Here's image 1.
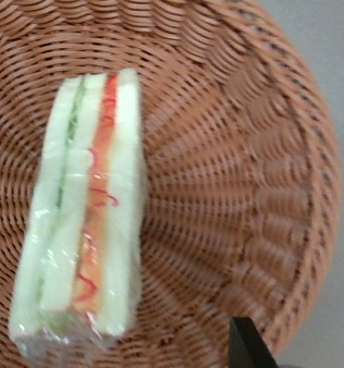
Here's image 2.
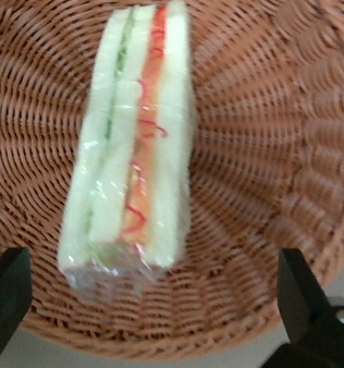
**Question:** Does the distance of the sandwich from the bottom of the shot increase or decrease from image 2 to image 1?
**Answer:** Decrease

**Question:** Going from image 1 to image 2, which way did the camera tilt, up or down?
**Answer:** Down

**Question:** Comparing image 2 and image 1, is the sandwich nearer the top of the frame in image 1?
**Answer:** No

